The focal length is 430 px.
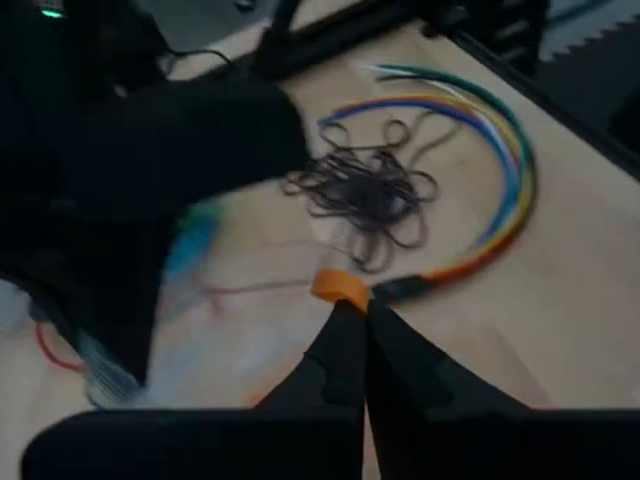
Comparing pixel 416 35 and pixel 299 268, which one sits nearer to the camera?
pixel 299 268

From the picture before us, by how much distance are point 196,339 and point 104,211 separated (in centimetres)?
27.6

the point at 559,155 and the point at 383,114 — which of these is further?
the point at 383,114

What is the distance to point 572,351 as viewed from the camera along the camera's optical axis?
275 mm

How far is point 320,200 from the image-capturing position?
0.415 meters

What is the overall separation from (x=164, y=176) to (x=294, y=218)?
317 mm

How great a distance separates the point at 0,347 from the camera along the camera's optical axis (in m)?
0.419

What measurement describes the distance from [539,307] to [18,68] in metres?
0.312

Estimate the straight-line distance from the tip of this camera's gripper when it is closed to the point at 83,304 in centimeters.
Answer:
10.5

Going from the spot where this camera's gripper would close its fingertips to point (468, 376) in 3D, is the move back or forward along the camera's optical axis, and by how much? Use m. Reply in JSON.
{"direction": "back", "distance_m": 0.042}

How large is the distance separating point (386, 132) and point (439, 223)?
0.437 feet

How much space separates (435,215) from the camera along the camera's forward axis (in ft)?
1.213

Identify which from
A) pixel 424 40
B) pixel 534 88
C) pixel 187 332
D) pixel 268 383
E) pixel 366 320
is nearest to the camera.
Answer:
pixel 366 320

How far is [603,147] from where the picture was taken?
1.189 feet

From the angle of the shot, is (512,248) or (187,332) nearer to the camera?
(512,248)

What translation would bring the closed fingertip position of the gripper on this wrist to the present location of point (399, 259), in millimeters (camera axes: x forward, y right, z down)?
(245, 53, -4)

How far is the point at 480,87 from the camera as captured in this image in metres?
0.444

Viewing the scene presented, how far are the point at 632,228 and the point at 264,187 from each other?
12.78 inches

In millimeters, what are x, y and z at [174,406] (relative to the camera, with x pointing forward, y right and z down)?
(331, -112, 127)

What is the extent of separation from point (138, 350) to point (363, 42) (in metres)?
0.514

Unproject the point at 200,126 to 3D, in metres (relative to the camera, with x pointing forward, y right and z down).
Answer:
(0.096, -0.026, -0.025)

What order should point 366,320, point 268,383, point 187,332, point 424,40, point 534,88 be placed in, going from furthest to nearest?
point 424,40
point 534,88
point 187,332
point 268,383
point 366,320

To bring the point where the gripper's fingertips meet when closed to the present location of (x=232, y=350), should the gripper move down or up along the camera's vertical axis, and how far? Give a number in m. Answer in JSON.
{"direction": "down", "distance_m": 0.068}

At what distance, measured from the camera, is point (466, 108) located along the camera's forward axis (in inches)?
17.07

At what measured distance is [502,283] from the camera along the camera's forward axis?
31.6 centimetres

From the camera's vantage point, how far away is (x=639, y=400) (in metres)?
0.248

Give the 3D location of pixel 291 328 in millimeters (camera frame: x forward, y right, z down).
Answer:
(343, -23, 71)
